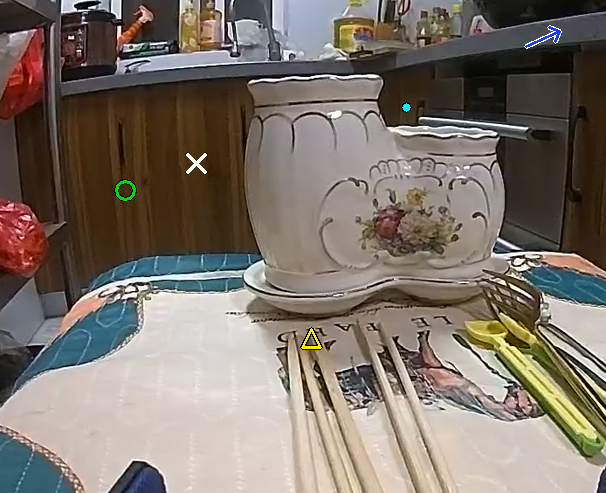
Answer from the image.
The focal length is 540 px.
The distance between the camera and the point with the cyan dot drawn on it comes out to 147.5cm.
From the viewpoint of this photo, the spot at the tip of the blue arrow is 71.4cm away.
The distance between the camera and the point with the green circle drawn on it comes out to 170.8cm.
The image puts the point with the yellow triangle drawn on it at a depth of 31.3cm.
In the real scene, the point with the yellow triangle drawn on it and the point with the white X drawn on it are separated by 149.6cm, point to point.
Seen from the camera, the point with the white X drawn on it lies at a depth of 173.0cm.
